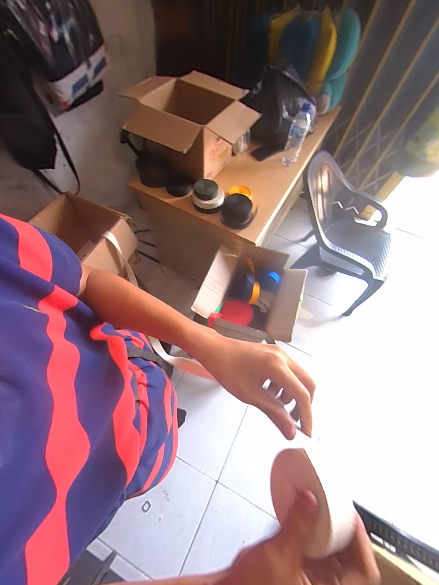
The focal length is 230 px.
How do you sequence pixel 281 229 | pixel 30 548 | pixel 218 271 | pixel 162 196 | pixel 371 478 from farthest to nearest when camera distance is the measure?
pixel 281 229, pixel 371 478, pixel 162 196, pixel 218 271, pixel 30 548

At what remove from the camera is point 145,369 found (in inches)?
17.03

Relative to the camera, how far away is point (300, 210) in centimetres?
180.0

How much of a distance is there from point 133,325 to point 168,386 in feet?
0.731

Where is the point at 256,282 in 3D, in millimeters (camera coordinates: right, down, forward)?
(137, -37, 856)

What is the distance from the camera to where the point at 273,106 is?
1021 mm

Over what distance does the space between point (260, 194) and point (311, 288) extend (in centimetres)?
95.8

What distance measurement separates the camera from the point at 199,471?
113.5cm

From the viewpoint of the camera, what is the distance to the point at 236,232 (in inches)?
33.91

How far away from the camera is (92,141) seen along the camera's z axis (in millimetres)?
1281

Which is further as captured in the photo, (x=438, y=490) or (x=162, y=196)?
(x=438, y=490)

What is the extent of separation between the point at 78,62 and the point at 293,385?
1426 millimetres

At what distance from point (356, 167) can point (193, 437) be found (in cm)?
207.0

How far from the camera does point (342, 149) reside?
158.8 cm

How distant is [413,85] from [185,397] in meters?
2.048

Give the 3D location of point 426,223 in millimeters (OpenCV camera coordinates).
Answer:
(1550, -518, 1708)

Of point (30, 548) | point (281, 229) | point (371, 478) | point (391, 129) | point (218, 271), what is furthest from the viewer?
point (281, 229)

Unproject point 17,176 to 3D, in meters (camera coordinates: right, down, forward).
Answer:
(-0.926, -0.535, 1.051)

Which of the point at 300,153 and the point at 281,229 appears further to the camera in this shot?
the point at 281,229

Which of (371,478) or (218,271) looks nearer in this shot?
(218,271)

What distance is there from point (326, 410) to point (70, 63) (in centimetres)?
212.1

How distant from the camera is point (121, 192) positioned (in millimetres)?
1570

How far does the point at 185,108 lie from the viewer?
96.4cm
